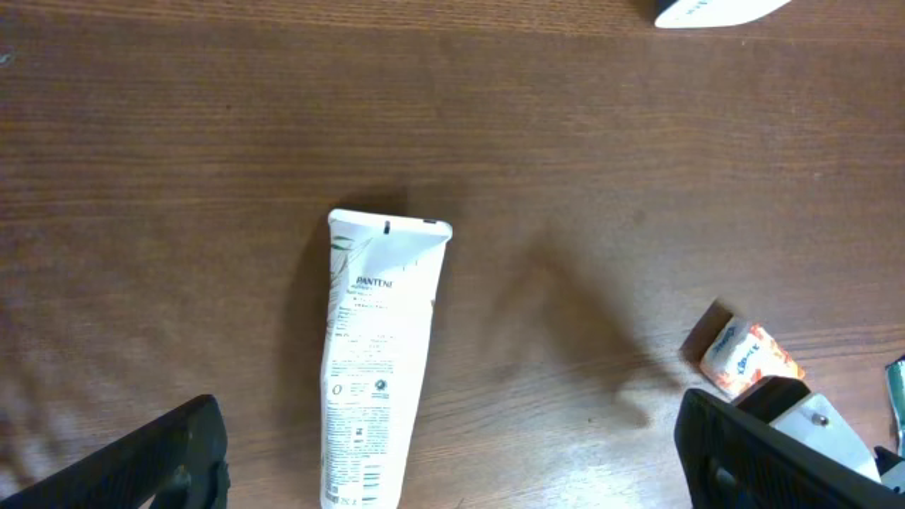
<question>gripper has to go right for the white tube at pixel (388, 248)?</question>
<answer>no</answer>
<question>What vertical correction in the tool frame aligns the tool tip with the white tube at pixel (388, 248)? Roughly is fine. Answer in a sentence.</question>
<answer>The up/down move of the end effector in its own frame that lines it up with the white tube at pixel (388, 248) is 4 centimetres down.</answer>
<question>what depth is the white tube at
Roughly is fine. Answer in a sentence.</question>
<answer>The distance from the camera to the white tube is 27 centimetres.</answer>
